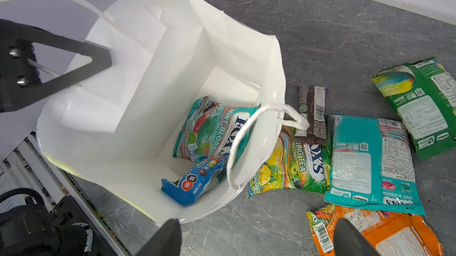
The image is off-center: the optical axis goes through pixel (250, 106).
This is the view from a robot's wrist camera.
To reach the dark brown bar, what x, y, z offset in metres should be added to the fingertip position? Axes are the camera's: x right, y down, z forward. (0.105, -0.036, 0.324)
